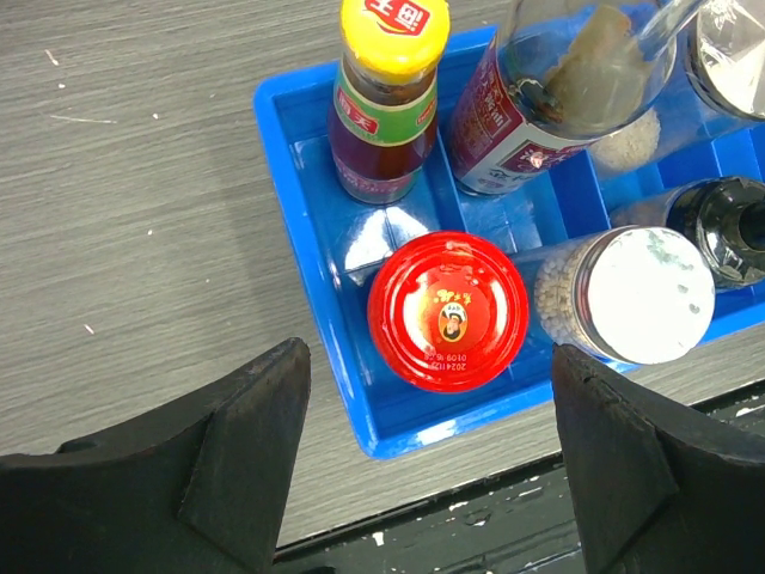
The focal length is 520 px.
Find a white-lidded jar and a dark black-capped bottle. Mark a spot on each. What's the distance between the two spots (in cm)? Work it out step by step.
White-lidded jar: at (618, 284), depth ≈ 20.5 cm
Dark black-capped bottle: at (745, 224), depth ≈ 24.5 cm
Difference across the image ≈ 8.1 cm
Depth difference = 24.5 − 20.5 = 4.0 cm
Distance = √(difference across the image² + depth difference²) = √(8.1² + 4.0²) = 9.0 cm
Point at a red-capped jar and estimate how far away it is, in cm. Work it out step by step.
Location: (450, 301)
Edges: (404, 245), (493, 378)
Size in the image = √((493 − 404)² + (378 − 245)²) = 160 px
Physical size ≈ 6.5 cm
Distance from the camera = focal length × physical size ÷ size in the image = 520 × 6.5 ÷ 160 = 21.1 cm
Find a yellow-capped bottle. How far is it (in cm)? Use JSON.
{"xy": [383, 126], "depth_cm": 19.6}
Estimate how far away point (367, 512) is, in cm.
34.4
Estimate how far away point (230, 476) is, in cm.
9.2
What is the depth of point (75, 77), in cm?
31.3
